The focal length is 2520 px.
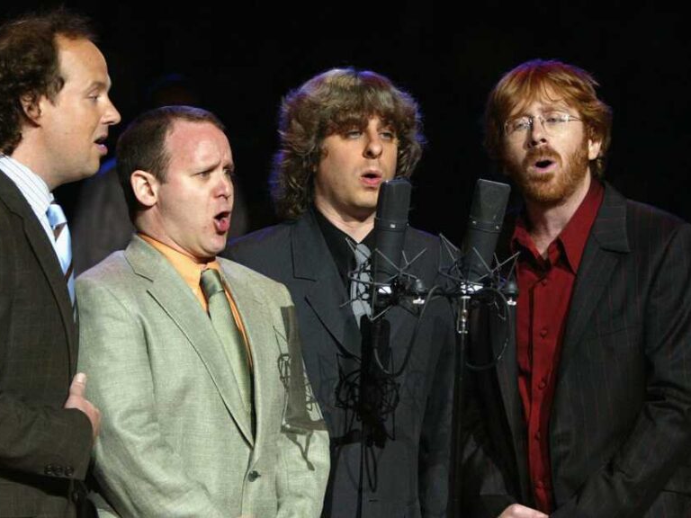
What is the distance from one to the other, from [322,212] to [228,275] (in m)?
0.86

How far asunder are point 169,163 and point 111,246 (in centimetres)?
443

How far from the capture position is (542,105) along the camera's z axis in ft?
21.5

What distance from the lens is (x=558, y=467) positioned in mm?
6105

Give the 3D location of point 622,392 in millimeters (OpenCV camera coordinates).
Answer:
(671, 324, 6123)

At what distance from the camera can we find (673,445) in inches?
234

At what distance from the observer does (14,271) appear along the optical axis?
5097mm

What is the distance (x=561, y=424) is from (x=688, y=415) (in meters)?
0.31

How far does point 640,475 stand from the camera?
19.4 ft

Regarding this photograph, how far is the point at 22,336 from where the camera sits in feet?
16.8

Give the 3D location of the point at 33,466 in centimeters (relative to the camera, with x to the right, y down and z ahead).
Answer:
(-62, 41, 503)

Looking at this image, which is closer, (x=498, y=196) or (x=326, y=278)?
(x=498, y=196)

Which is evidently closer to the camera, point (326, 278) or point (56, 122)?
point (56, 122)

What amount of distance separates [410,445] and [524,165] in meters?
0.79

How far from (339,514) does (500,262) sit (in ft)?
3.00

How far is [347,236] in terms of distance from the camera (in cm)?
682

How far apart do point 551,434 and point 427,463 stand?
0.48 m

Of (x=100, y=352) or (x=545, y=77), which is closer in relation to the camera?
(x=100, y=352)

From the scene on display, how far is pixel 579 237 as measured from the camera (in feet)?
21.1

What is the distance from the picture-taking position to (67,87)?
5.62 meters

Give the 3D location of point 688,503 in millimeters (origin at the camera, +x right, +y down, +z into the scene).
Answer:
(831, 591, 6110)
